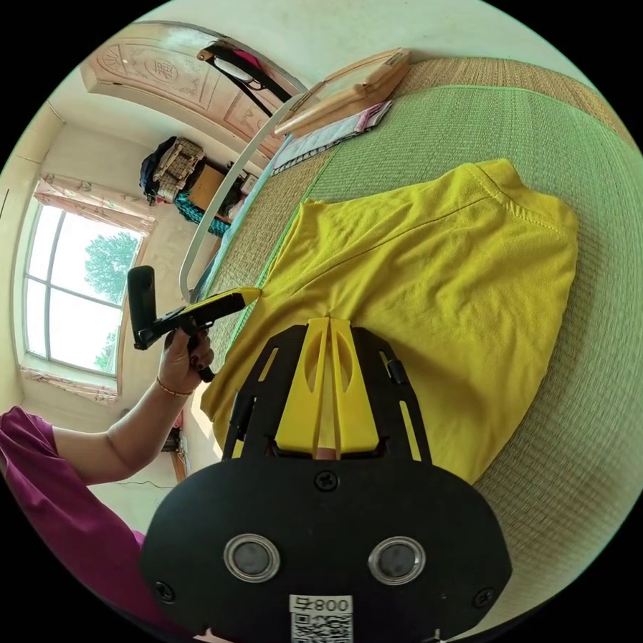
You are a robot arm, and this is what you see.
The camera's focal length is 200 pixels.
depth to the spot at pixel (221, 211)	162 centimetres
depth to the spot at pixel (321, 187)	31 centimetres
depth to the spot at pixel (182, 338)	21 centimetres
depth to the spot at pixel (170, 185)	115 centimetres
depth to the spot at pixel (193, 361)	24 centimetres
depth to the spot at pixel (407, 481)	4 centimetres
